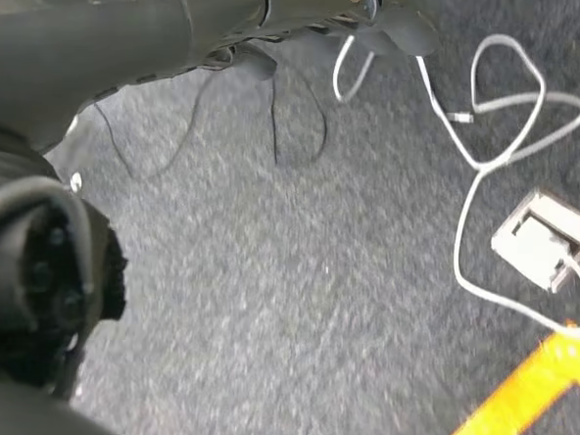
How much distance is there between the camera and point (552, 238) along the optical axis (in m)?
0.644

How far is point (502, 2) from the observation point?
0.754 meters

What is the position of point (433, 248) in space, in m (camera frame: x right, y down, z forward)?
(0.260, 0.056, 0.748)

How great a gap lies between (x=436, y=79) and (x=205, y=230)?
2.058 ft

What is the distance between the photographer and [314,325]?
85.0 cm

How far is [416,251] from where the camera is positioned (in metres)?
0.763

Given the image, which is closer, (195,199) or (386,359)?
(386,359)

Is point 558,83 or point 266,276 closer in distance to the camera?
point 558,83

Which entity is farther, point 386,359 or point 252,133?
point 252,133

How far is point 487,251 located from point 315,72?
0.544 m

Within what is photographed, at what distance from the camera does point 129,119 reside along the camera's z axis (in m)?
1.300

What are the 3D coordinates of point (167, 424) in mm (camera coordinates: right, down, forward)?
(-287, 487, 1021)

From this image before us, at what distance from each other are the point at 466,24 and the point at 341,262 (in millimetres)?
525

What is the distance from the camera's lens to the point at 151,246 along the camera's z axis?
1.144m

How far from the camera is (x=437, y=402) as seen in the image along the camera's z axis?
2.307ft

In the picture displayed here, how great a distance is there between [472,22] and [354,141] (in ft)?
1.055

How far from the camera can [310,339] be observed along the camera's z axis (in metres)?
0.851

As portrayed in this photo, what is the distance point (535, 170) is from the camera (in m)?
0.677

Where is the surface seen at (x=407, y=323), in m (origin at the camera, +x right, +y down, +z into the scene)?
(0.212, 0.192, 0.752)

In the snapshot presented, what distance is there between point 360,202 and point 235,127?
40.1 cm

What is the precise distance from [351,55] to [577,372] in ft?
2.402
